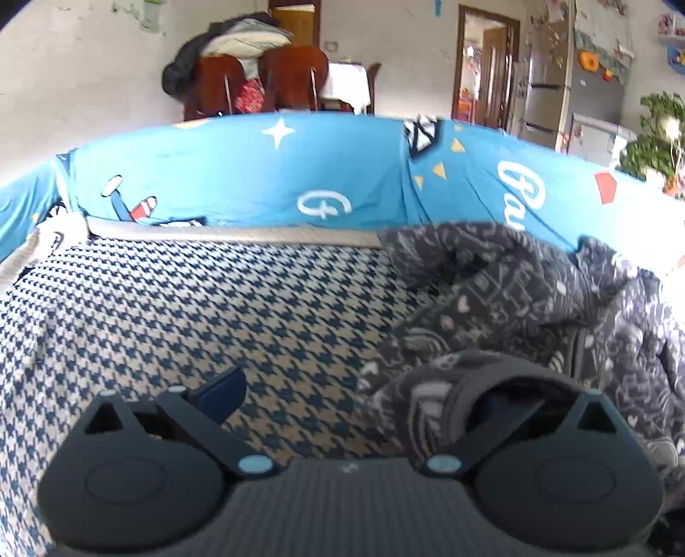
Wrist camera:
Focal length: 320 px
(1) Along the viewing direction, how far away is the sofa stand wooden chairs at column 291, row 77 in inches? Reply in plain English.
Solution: About 50.3 in from the camera.
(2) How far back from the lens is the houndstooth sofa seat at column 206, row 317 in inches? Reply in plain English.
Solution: Around 12.3 in.
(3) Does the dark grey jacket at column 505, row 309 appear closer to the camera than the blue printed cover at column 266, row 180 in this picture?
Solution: Yep
